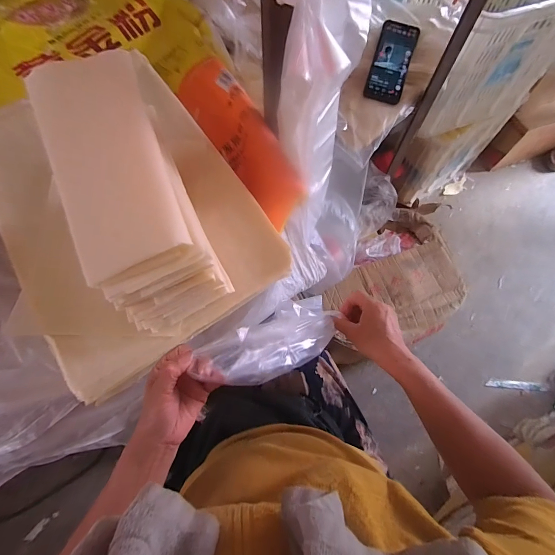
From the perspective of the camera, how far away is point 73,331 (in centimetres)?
41.9

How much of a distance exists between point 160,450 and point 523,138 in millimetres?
1574

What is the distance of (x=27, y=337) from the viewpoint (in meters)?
0.43

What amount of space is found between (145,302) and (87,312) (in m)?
0.13

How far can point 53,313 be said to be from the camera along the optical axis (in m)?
0.42

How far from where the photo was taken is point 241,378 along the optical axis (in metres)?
0.35

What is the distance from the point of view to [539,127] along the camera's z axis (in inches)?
47.90

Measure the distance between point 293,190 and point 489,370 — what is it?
0.95m

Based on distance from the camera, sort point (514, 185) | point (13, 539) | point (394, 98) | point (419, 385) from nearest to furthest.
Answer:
1. point (419, 385)
2. point (394, 98)
3. point (13, 539)
4. point (514, 185)

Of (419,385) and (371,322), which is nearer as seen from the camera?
(419,385)

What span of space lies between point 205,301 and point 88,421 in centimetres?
26.6

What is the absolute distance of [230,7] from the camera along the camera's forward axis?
592mm

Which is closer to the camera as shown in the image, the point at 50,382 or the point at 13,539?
the point at 50,382

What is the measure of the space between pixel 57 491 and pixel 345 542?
3.642 feet

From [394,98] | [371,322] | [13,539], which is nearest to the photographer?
[371,322]

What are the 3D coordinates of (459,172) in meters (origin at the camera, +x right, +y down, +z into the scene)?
(0.759, -0.436, 1.310)

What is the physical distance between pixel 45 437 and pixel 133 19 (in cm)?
75.1

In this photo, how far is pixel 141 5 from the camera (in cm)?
63.6

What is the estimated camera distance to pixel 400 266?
0.99 m

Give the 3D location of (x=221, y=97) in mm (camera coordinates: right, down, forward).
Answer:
(-99, -317, 558)

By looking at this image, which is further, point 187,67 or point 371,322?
point 187,67

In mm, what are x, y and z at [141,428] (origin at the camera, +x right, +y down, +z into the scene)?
(-148, 165, 341)

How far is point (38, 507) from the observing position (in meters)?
0.90
